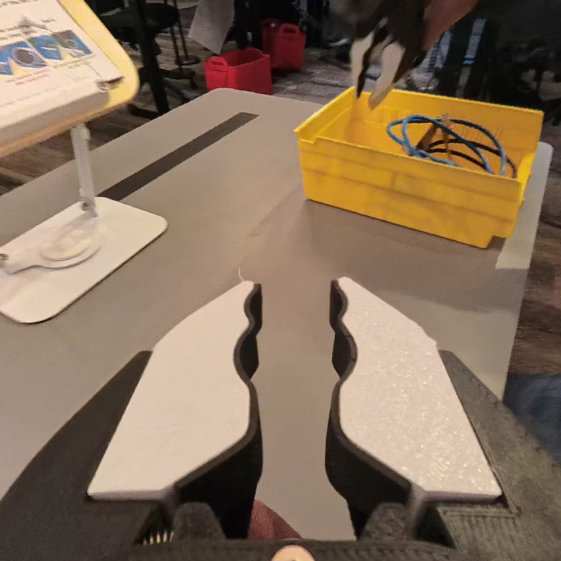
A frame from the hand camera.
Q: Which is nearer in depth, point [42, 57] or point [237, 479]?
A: Point [237, 479]
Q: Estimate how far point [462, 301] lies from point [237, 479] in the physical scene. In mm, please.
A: 405mm
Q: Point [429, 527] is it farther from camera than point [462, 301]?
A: No
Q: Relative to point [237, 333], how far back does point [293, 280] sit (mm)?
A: 351mm
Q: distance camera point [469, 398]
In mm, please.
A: 76mm
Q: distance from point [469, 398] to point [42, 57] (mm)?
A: 512mm
